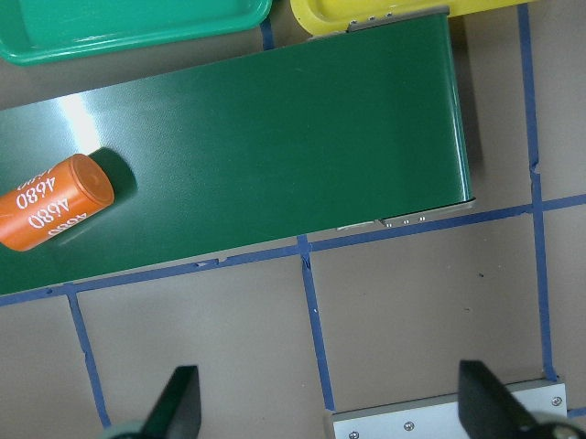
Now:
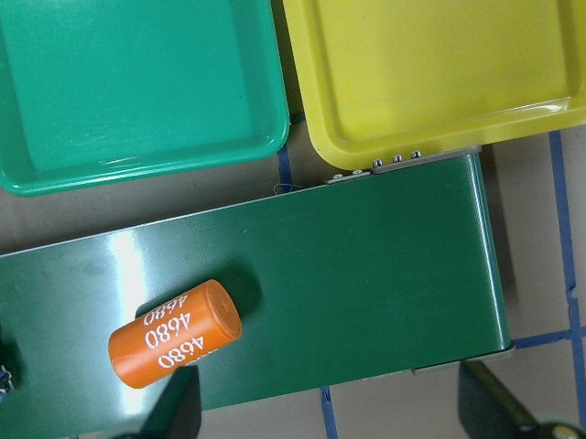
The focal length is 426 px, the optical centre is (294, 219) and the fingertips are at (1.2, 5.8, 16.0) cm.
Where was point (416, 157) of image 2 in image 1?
[389, 16]
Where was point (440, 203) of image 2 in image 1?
[411, 61]
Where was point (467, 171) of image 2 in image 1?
[437, 31]
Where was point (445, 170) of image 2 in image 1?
[415, 28]
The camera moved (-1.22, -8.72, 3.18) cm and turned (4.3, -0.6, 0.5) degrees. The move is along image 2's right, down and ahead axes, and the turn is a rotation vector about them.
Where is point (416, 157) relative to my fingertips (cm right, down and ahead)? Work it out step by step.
Match in image 1: (389, 16)
Lens distortion: small
Without the rotation = (389, 16) rotated by (-4.3, 0.6, -0.5) degrees = (389, 53)
Parallax in y = 53 − 157 = -104 px
Pixels from centre = 53 − 219 = -166 px
Depth = (focal length × move down − pixels from centre × move ahead) / parallax = (426 × (-8.72) − (-166) × 3.18) / (-104) = (-3714.72 − (-527.88)) / (-104) = -3186.84 / (-104) = 30.6 cm
Right of the camera = (x − centre x) × depth / focal length = (416 − 294) × 30.6 / 426 = 8.8 cm
Down from the camera = (y − centre y) × depth / focal length = (157 − 219) × 30.6 / 426 = -4.5 cm
Offset = (right, down, depth) − fingertips = (8.8, -4.5, 30.6) − (1.2, 5.8, 16.0) = (7.6, -10.3, 14.6) cm
Would the fingertips close on that exact spot? no
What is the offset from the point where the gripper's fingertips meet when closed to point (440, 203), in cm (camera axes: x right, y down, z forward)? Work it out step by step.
Match in image 1: (411, 61)
Lens distortion: small
Without the rotation = (411, 61) rotated by (-4.3, 0.6, -0.5) degrees = (412, 95)
Parallax in y = 95 − 203 = -108 px
Pixels from centre = 95 − 219 = -124 px
Depth = (focal length × move down − pixels from centre × move ahead) / parallax = (426 × (-8.72) − (-124) × 3.18) / (-108) = (-3714.72 − (-394.32)) / (-108) = -3320.4 / (-108) = 30.7 cm
Right of the camera = (x − centre x) × depth / focal length = (440 − 294) × 30.7 / 426 = 10.5 cm
Down from the camera = (y − centre y) × depth / focal length = (203 − 219) × 30.7 / 426 = -1.2 cm
Offset = (right, down, depth) − fingertips = (10.5, -1.2, 30.7) − (1.2, 5.8, 16.0) = (9.3, -7.0, 14.7) cm
Would the fingertips close on that exact spot? no
